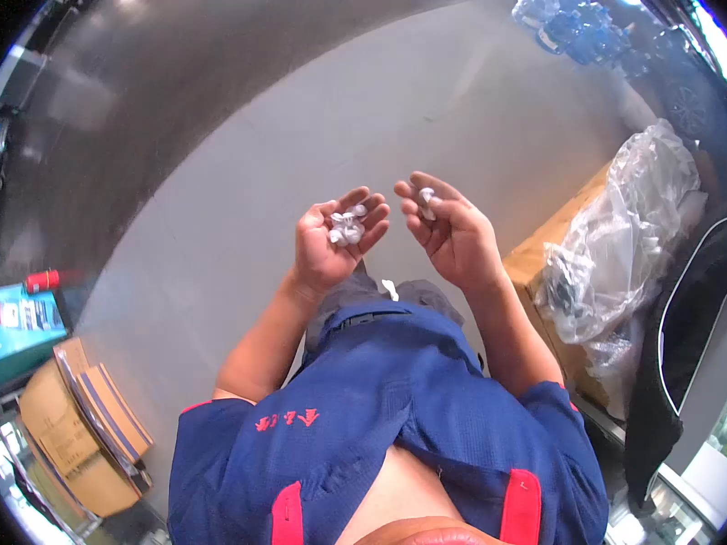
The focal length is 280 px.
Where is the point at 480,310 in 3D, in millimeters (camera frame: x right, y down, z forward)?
(150, 48, 334)

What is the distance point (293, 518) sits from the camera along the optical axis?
12.0cm

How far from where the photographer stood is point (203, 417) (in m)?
0.266

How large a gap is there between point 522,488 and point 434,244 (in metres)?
0.287

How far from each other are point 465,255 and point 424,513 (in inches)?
10.55

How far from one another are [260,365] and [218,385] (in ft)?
0.269

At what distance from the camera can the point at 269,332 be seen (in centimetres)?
36.3

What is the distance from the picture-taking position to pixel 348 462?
0.167 meters

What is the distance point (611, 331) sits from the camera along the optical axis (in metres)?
0.928

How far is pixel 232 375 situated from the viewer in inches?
13.77

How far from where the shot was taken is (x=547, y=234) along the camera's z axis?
3.805 feet

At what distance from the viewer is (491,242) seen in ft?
0.998

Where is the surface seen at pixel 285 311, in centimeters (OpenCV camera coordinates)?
(-10.6, 5.3, 36.9)

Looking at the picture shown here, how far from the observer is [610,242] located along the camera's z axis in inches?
34.28

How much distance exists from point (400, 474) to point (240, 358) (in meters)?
0.278

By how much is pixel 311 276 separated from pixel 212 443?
0.245 metres

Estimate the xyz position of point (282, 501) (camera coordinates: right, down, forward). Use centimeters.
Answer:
(-5.2, 14.1, 12.3)
